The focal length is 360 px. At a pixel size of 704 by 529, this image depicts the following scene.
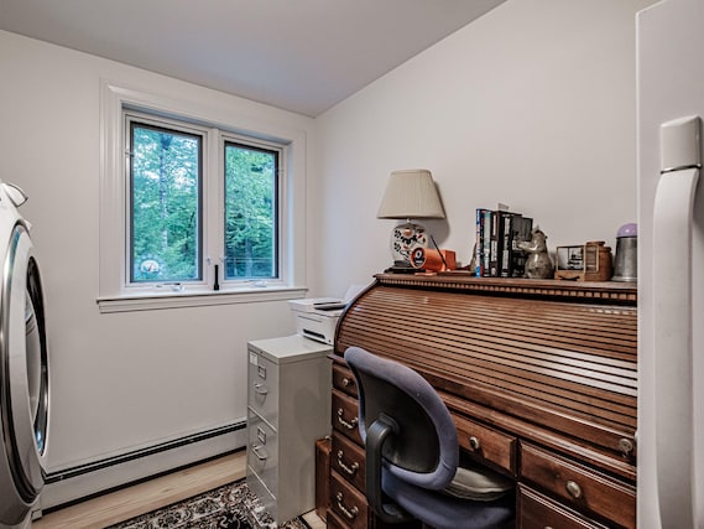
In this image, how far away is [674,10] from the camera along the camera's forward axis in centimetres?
49

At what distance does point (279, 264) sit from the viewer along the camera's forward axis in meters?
2.96

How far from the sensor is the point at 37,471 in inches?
36.5

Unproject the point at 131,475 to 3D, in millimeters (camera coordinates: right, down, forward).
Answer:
(-1306, 1246, 2132)

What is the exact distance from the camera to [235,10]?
1.67 meters

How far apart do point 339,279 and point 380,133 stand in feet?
3.45

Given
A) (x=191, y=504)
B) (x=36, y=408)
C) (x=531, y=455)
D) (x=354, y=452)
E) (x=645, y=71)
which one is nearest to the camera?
(x=645, y=71)

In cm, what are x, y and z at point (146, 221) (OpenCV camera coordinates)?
(-135, -29, 237)

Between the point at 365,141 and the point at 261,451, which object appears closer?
the point at 261,451

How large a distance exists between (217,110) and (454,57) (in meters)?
1.57

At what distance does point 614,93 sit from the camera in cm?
130

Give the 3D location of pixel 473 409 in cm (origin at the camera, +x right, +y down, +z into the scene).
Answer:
(36, 43, 107)

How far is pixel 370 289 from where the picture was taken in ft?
5.93

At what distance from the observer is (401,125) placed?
7.12 ft

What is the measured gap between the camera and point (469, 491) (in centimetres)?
100

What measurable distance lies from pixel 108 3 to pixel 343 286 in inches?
77.8

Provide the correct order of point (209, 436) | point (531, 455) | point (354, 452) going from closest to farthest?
point (531, 455) → point (354, 452) → point (209, 436)

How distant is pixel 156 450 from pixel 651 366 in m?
2.55

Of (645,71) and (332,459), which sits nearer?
(645,71)

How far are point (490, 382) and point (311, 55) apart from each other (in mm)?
1921

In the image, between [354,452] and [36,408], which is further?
[354,452]

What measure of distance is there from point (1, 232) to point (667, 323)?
1.27m

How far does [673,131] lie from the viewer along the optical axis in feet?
1.59
